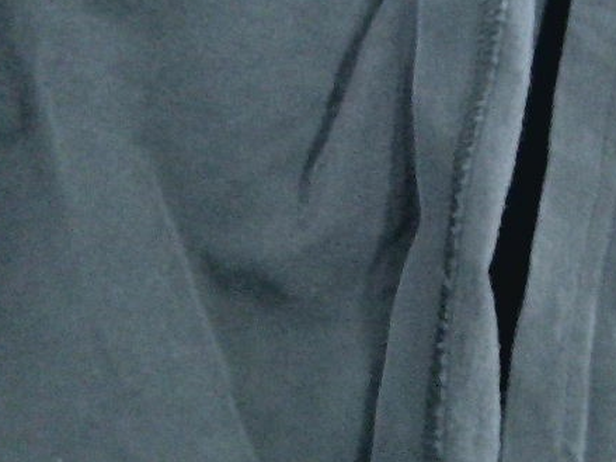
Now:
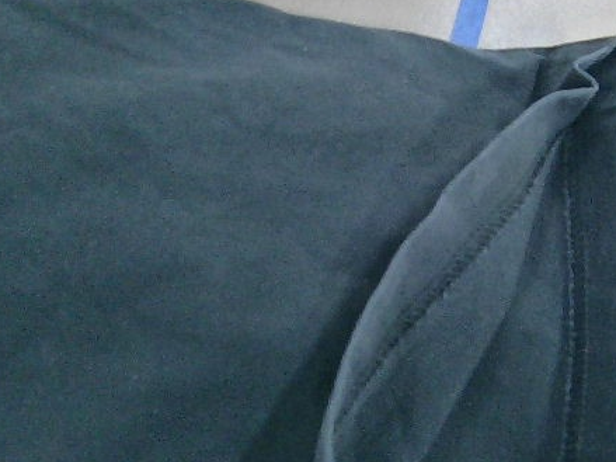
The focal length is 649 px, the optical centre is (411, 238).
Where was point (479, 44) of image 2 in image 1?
out of view
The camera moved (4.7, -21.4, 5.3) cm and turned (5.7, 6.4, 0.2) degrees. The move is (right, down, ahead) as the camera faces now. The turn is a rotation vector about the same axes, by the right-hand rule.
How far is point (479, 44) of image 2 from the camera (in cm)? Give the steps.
In image 1: out of view, so can't triangulate
Depth ≈ 22.1 cm
